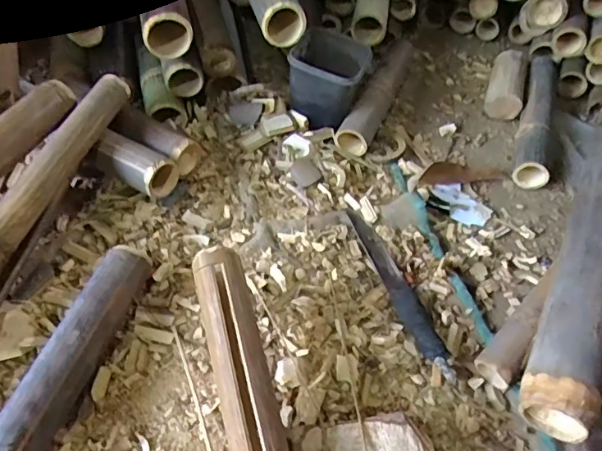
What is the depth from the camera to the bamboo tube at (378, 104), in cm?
89.0
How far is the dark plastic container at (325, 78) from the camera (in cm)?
83.1
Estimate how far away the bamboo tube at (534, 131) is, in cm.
88.0
